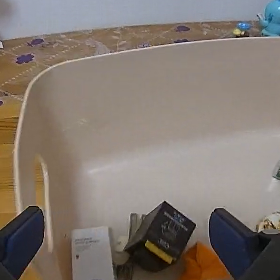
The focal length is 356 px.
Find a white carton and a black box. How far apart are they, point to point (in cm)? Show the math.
White carton: pixel (93, 261), depth ≈ 25.4 cm
Black box: pixel (168, 234), depth ≈ 24.9 cm
Gap across the image ≈ 6.0 cm
Depth gap = 25.4 - 24.9 = 0.5 cm
Distance = √(gap across the image² + depth gap²) = √(6.0² + 0.5²) = 6.0 cm
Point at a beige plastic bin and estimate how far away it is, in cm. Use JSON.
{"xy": [174, 83], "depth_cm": 32.0}
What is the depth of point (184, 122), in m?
0.349
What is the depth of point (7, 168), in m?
0.361
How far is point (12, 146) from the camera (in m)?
0.386
